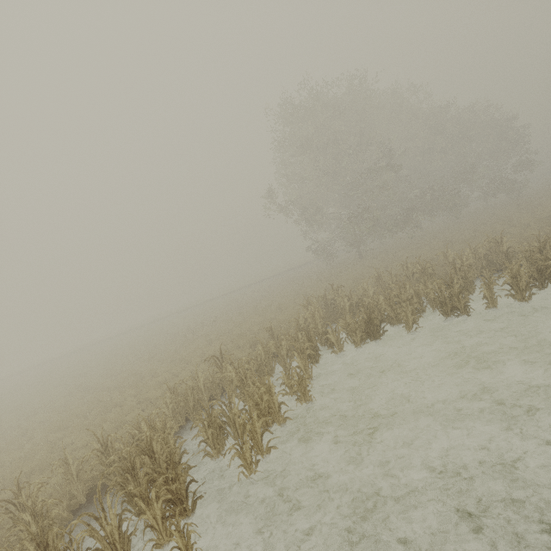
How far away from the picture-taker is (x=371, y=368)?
396 inches

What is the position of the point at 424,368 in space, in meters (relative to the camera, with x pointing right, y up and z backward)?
(4.88, -3.03, -9.01)

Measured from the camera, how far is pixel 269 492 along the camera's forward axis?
6.39 metres

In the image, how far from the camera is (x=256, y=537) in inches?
216

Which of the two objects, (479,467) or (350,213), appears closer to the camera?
(479,467)

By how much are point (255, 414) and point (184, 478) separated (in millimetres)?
1955

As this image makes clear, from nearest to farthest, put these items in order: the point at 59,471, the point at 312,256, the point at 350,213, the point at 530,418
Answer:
the point at 530,418 → the point at 59,471 → the point at 350,213 → the point at 312,256

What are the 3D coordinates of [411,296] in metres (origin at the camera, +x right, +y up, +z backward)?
(5.86, -0.91, -11.91)

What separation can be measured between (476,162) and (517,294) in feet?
100.0

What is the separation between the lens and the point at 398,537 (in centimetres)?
471

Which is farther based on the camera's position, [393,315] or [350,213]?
[350,213]

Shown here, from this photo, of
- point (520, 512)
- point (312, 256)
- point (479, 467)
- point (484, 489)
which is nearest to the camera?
point (520, 512)

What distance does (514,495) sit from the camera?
4688 millimetres

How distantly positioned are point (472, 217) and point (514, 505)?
32.0 meters

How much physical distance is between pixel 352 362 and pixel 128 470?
7.91 metres

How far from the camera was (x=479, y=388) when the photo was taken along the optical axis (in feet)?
24.0

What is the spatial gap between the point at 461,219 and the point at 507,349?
2795 centimetres

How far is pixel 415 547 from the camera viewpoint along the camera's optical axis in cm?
448

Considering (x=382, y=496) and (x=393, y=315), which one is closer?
(x=382, y=496)

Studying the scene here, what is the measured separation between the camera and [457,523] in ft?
15.1

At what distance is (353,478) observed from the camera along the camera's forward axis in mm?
6094

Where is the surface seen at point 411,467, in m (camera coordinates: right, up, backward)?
(2.90, -4.07, -5.85)
